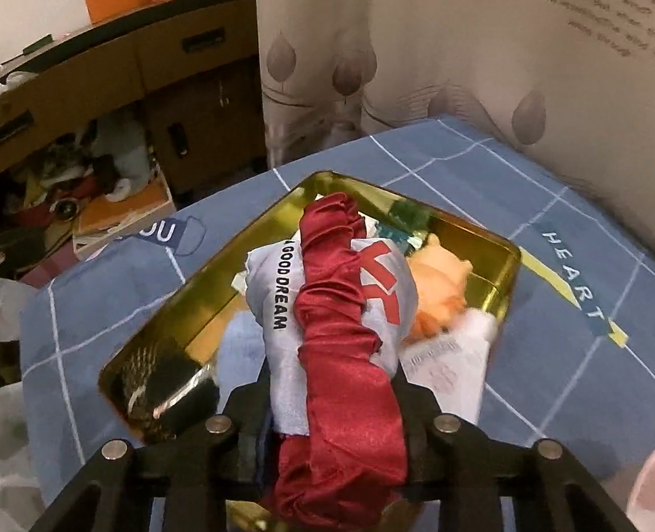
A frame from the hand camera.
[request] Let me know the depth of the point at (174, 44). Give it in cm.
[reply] 53.9 cm or so.
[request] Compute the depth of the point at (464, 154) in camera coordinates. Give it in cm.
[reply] The depth is 38.5 cm.
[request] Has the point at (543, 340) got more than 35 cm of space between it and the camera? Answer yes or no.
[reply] No.
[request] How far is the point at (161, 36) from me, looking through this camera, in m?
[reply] Somewhere near 0.511 m.
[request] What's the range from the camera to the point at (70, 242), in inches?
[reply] 28.3 in from the camera.
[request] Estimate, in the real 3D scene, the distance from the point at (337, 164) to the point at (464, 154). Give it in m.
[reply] About 0.160 m, straight-line.
